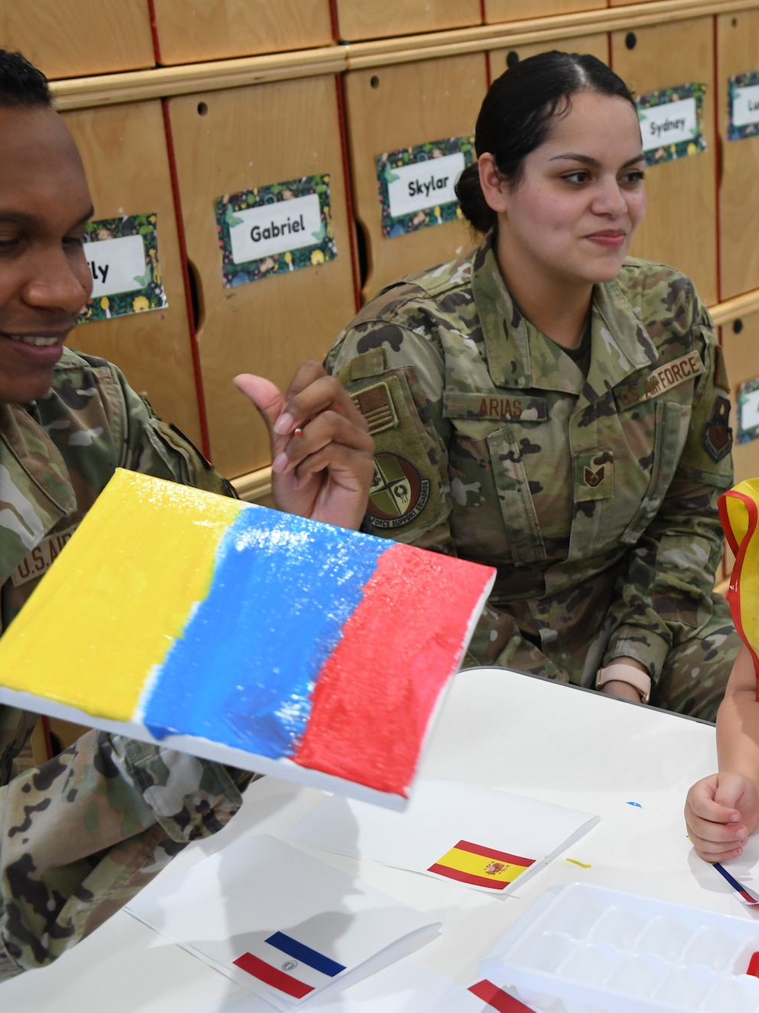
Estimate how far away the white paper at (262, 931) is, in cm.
105.5
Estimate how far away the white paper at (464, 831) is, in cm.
116.3
